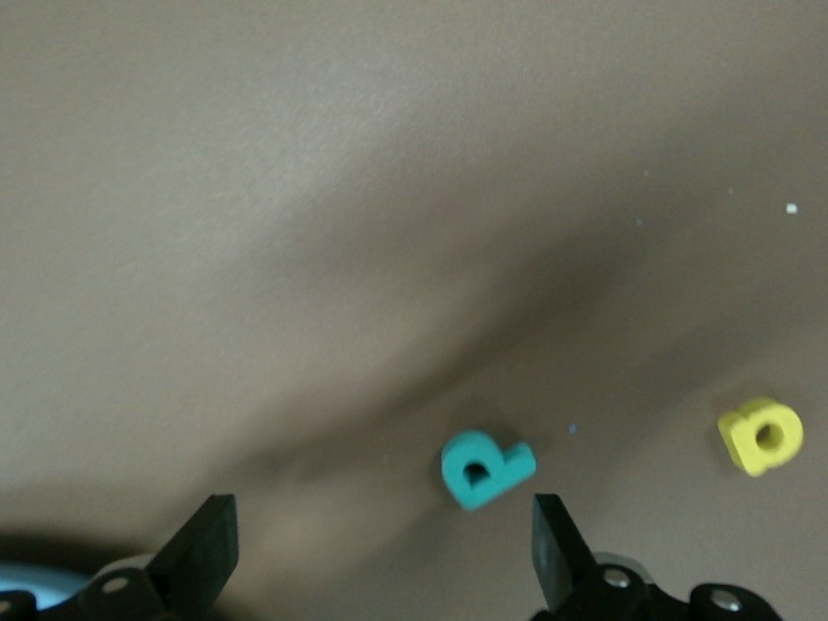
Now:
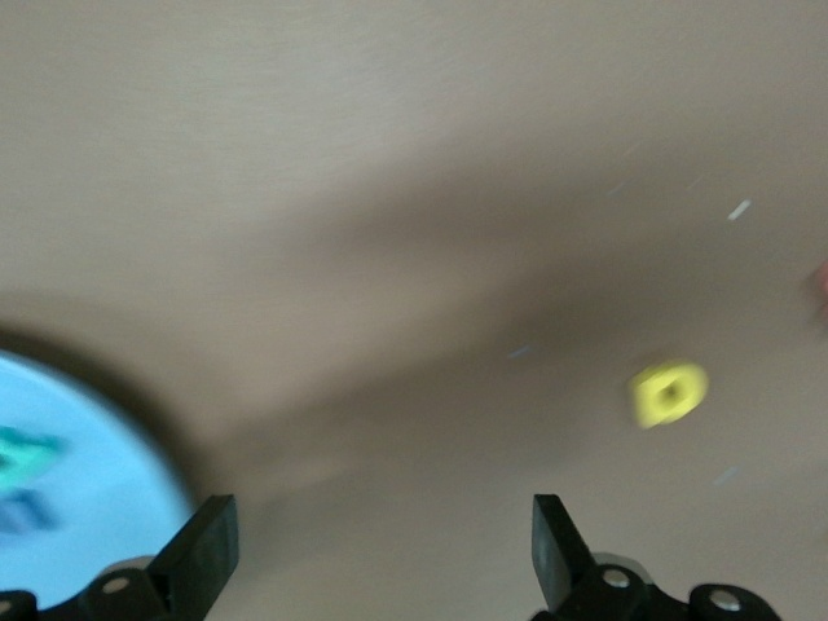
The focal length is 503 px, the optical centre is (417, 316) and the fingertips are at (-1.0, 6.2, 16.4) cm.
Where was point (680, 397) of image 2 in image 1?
[779, 439]
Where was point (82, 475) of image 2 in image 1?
out of view
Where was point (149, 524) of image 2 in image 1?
out of view
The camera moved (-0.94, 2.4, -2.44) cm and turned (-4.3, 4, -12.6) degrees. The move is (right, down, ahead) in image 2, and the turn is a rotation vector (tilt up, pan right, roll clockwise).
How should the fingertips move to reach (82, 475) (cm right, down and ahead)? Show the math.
Match in image 1: out of view, so can't triangulate
Depth ≈ 22.0 cm
Right of the camera ≈ -14.9 cm
Down from the camera ≈ 7.1 cm
Offset = (right, down, depth) - fingertips = (-14.9, 7.1, 22.0) - (-1.0, 6.2, 16.4) = (-13.9, 0.9, 5.6) cm
Between the fingers? no
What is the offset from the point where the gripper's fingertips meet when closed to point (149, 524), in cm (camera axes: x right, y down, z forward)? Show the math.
Match in image 1: out of view, so can't triangulate
Depth ≈ 22.8 cm
Right of the camera ≈ -12.3 cm
Down from the camera ≈ 9.6 cm
Offset = (right, down, depth) - fingertips = (-12.3, 9.6, 22.8) - (-1.0, 6.2, 16.4) = (-11.3, 3.4, 6.4) cm
Between the fingers? no
